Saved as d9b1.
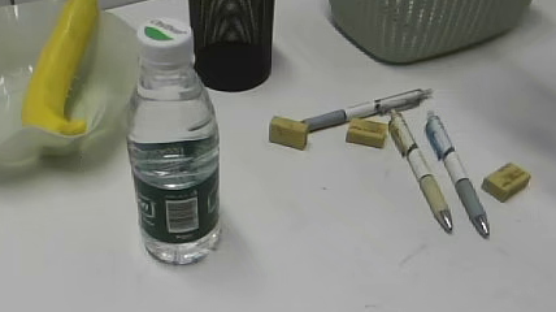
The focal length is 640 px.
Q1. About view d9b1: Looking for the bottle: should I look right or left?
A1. left

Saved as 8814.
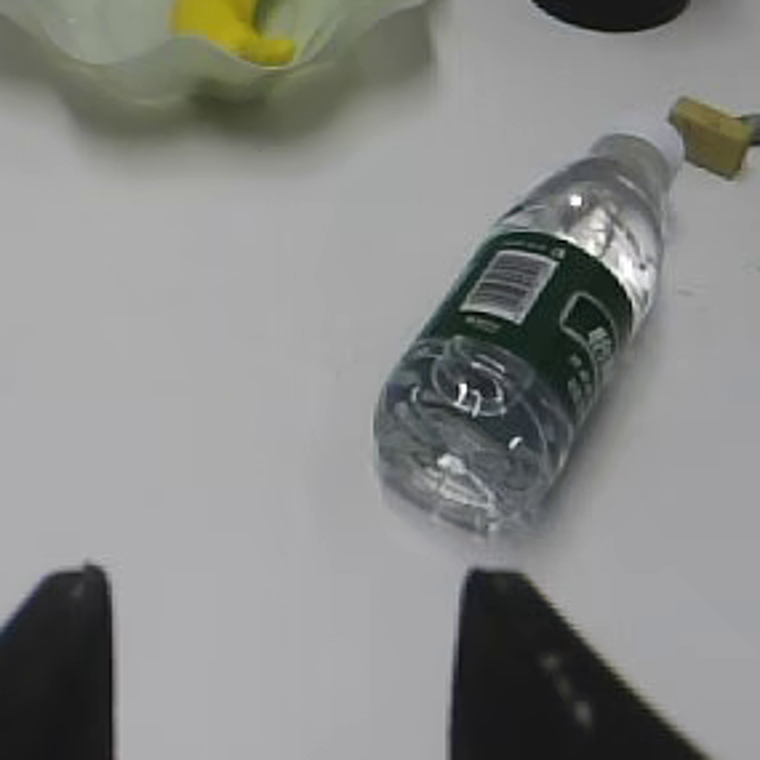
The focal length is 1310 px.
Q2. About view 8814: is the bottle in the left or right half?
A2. right

